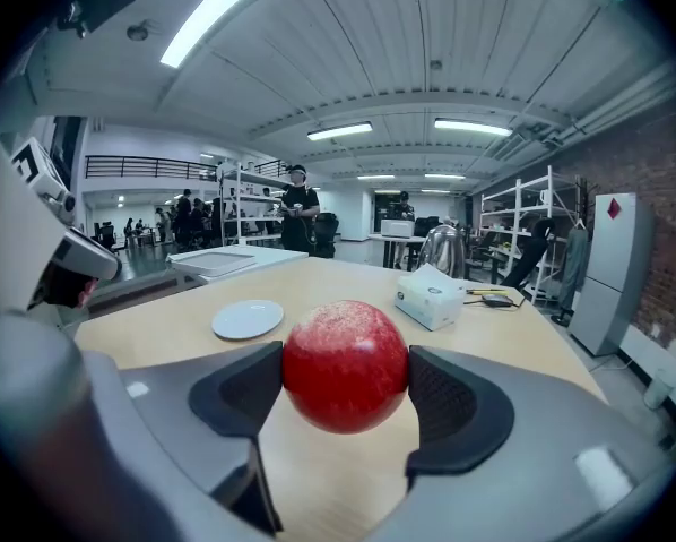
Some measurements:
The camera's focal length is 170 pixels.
Which is closer to the camera if you compare the apple at (x=344, y=363) and the spot at pixel (x=419, y=160)?

apple at (x=344, y=363)

Which lies at a shorter distance from the camera: the spot at pixel (x=483, y=241) or the spot at pixel (x=365, y=126)?

spot at pixel (x=365, y=126)

What's the camera's distance to the spot at pixel (x=355, y=363) (mm)?

65

Which one is less deep in the scene, the spot at pixel (x=206, y=337) or the spot at pixel (x=430, y=221)?

spot at pixel (x=206, y=337)

Estimate how far the spot at pixel (x=262, y=352) lies from the apple at (x=344, y=363) in the physical scene. (Unit: mm)

41

